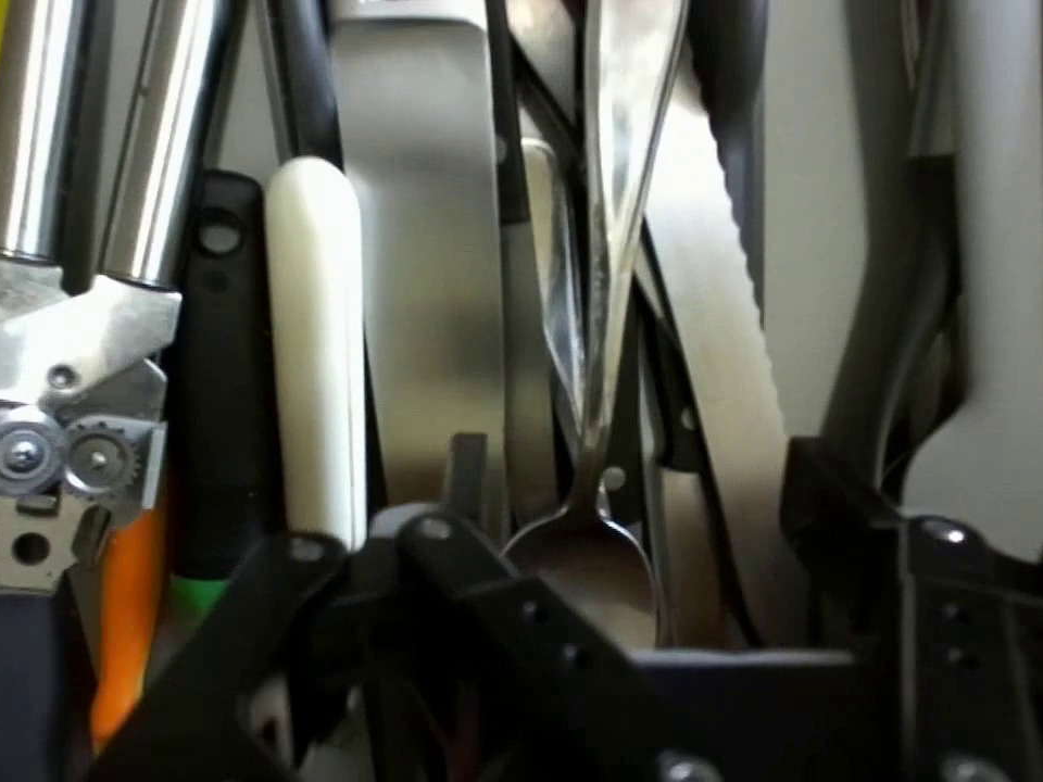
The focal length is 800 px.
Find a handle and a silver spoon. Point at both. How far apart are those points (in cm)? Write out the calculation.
Handle: pixel (223, 427), depth: about 21.6 cm
Silver spoon: pixel (575, 546), depth: about 23.7 cm
Difference in the image plane: about 10.4 cm
Depth difference = 23.7 - 21.6 = 2.1 cm
Distance = sqrt(difference in the image plane^2 + depth difference^2) = sqrt(10.4^2 + 2.1^2) = 10.6 cm
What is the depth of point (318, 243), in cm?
19.5
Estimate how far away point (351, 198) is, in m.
0.20
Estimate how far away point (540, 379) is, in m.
0.22
